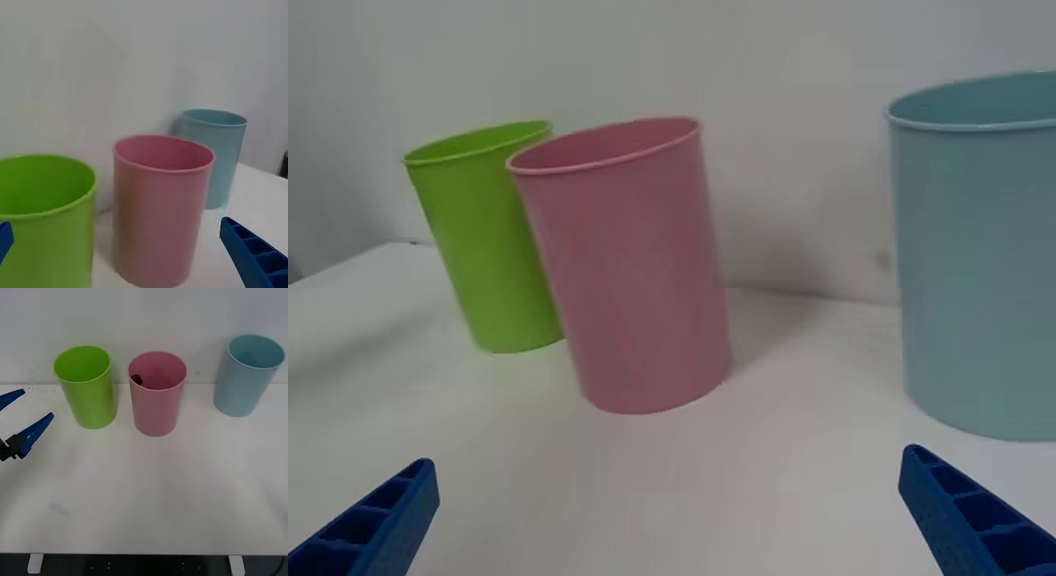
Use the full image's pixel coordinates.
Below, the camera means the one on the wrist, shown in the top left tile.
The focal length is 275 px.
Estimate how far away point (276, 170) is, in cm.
142.2
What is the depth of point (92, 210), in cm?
32.5
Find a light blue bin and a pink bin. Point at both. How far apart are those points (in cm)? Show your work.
Light blue bin: at (218, 141), depth ≈ 63.4 cm
Pink bin: at (159, 226), depth ≈ 40.9 cm
Difference in the image plane ≈ 21.5 cm
Depth difference = 63.4 - 40.9 = 22.5 cm
Distance = √(difference in the image plane² + depth difference²) = √(21.5² + 22.5²) = 31.1 cm
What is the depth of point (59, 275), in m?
0.307
